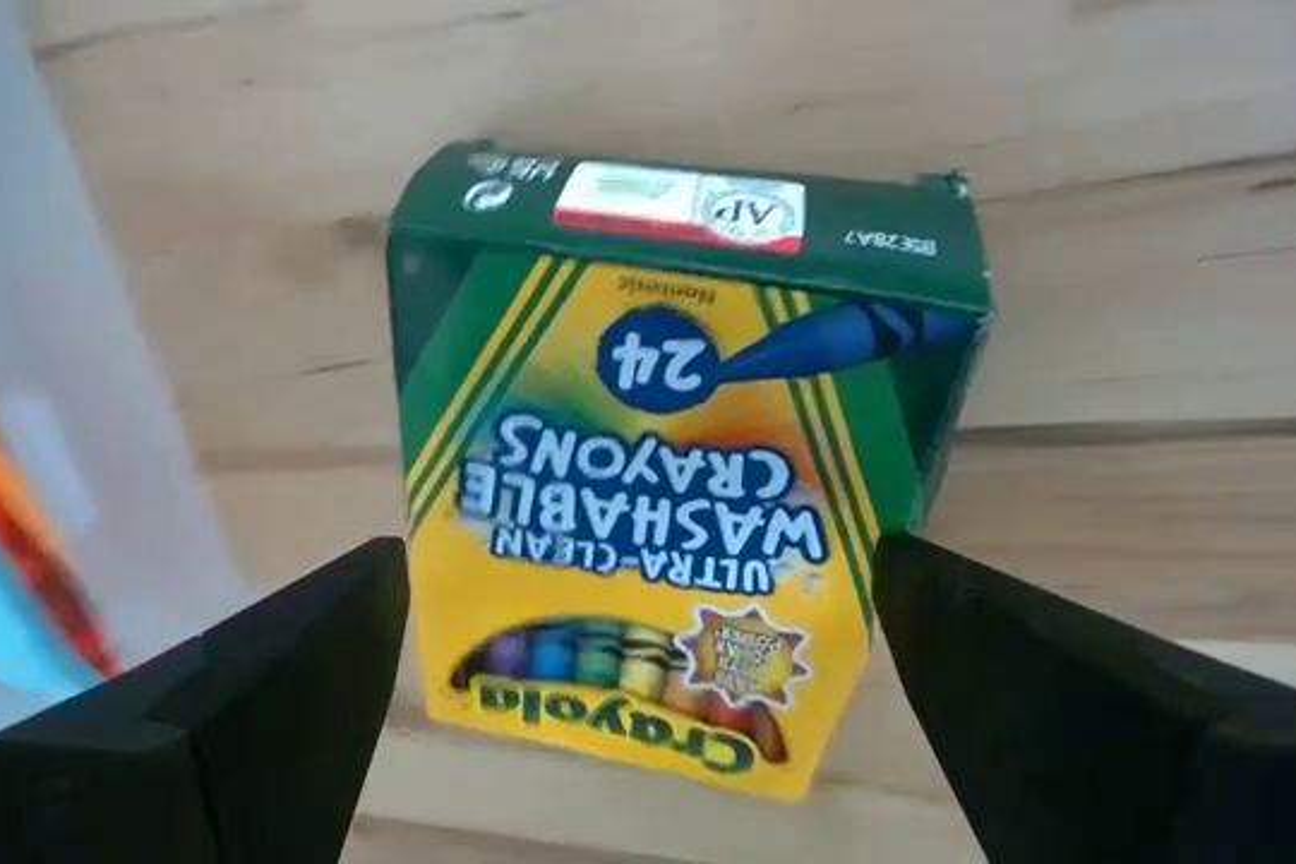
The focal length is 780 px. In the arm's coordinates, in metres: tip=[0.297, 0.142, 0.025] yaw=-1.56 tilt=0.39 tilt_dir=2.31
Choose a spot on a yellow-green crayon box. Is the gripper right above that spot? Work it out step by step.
Yellow-green crayon box: pixel (666, 457)
Where the gripper would land: (655, 564)
Error right in the picture ~ -0.001 m
Error up in the picture ~ 0.017 m
Picture right, in the arm's axes = (cos(yaw), sin(yaw)) = (cos(-1.56), sin(-1.56)) = (0.011, -1.000)
Picture up, in the arm's axes = (-sin(yaw), cos(yaw)) = (1.000, 0.011)
Move = error right * picture right + error up * picture up = -0.001 * (0.011, -1.000) + 0.017 * (1.000, 0.011) = (0.017, 0.001) m
Goal = tip + move = (0.297, 0.142) + (0.017, 0.001) = (0.314, 0.143) m
Length of the move = sqrt(0.017**2 + 0.001**2) = 0.017 m
Lined up (within 0.02 m)? 0.017 < 0.02, so yes
